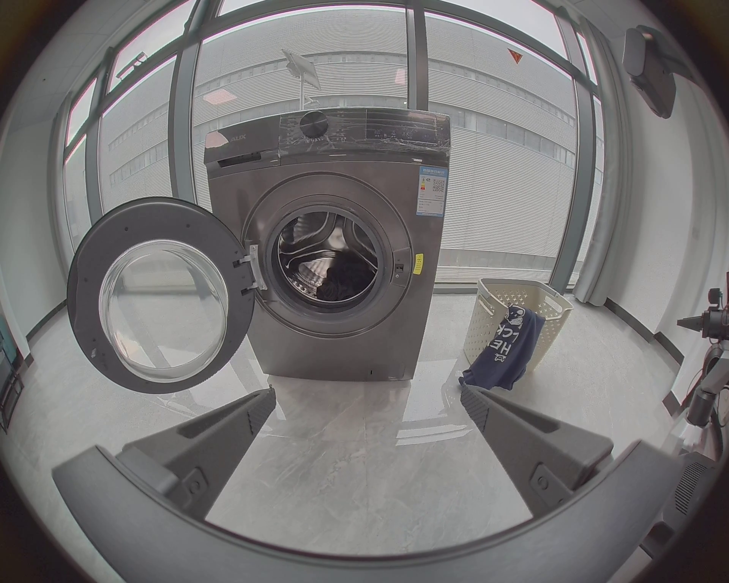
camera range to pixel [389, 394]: 0.673 m
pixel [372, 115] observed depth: 0.327 m
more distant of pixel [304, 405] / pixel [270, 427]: pixel [304, 405]
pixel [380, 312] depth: 0.559 m
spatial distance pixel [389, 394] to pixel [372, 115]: 0.827 m
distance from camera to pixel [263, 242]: 0.469 m
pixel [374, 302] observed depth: 0.545 m
